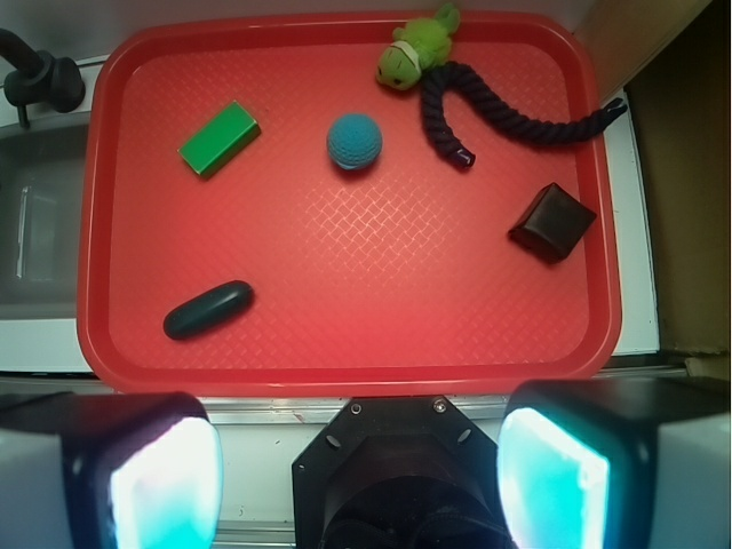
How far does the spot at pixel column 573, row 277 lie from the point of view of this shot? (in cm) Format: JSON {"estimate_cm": 28.2}
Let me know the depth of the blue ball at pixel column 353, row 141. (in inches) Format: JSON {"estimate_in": 10.4}
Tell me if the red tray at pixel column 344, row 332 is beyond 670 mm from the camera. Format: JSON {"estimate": false}
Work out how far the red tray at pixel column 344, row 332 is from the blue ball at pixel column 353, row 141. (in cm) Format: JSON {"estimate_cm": 13.8}
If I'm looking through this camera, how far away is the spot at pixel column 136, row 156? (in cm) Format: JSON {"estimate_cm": 29.6}
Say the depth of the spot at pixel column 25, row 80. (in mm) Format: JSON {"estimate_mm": 276}
